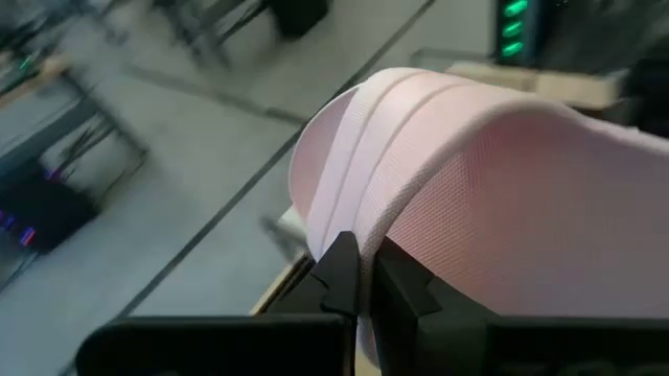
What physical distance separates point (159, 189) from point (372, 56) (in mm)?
1824

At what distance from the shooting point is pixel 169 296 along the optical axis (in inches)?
64.82

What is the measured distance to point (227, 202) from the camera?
6.410 ft

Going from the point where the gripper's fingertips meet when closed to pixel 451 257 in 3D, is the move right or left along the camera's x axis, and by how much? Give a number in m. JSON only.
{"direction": "right", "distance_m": 0.037}

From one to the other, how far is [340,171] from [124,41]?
197.31 inches

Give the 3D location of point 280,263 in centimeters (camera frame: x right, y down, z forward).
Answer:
(-26.6, 34.2, 159.1)

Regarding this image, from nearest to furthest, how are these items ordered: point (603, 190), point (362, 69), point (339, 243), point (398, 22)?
1. point (339, 243)
2. point (603, 190)
3. point (362, 69)
4. point (398, 22)

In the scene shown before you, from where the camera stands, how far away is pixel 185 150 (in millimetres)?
2409

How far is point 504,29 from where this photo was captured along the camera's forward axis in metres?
1.92

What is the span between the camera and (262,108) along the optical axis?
249.4cm

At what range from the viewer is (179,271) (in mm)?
1733

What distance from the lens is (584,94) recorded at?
25.78 inches

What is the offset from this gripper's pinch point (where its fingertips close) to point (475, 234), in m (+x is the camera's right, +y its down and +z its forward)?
(0.046, -0.001, 0.028)

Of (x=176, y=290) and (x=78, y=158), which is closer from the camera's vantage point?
(x=176, y=290)

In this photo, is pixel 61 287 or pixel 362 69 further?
pixel 362 69

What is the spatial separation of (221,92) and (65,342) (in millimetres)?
1984

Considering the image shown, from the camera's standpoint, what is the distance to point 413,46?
2.63 metres

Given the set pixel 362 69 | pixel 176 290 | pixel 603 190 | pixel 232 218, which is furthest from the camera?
pixel 362 69

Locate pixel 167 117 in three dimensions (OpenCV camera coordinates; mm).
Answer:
(-1400, -608, 2782)

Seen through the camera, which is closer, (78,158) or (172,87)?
(78,158)

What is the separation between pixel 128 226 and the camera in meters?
2.06

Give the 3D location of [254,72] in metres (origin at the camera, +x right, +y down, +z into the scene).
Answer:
(-0.702, -1.007, 2.869)

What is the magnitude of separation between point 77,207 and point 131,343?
2.74 metres

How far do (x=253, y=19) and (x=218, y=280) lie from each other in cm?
302.2

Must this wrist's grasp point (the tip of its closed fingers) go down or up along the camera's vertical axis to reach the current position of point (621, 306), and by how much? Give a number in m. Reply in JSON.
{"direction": "down", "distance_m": 0.026}

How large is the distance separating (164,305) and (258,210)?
2.116 ft

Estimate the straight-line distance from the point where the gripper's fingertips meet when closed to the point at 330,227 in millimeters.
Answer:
20
